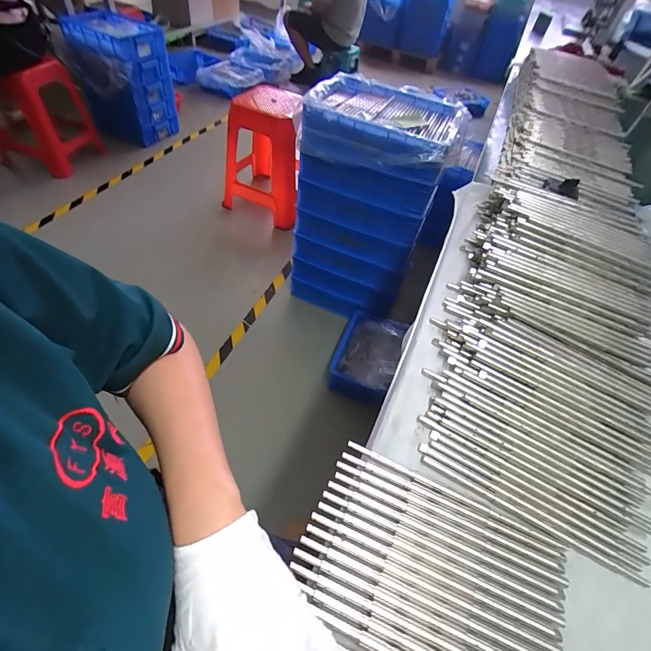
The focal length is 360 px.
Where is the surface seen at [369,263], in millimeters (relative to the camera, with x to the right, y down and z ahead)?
(152, -212, 1249)

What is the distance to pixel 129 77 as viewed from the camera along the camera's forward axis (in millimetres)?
1876

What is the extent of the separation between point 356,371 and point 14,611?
1027 mm

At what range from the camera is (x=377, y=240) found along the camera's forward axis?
3.844 feet

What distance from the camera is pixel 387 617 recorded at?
276 millimetres

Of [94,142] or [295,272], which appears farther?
[94,142]

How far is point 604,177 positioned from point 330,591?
84.6 centimetres

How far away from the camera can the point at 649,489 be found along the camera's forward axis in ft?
1.199

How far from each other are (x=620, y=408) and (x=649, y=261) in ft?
0.806

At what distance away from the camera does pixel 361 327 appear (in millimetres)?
1266

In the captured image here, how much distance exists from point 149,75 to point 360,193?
1.641m

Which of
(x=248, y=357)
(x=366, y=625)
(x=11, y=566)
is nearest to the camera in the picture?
(x=11, y=566)

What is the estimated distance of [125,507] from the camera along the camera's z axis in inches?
8.23

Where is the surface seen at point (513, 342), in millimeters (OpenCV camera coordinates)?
(223, 20, 433)

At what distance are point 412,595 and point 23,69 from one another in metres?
2.309

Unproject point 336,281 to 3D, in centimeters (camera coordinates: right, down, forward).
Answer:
(4.1, -16.1, 134.1)

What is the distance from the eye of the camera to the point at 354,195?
1.086m

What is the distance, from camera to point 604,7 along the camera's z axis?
6.001ft

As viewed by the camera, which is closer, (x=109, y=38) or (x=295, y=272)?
(x=295, y=272)

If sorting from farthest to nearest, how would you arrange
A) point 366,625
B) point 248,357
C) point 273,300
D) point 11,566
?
point 273,300 → point 248,357 → point 366,625 → point 11,566

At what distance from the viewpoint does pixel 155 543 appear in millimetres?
221

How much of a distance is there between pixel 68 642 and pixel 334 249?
1.157 m

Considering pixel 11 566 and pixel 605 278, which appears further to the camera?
pixel 605 278
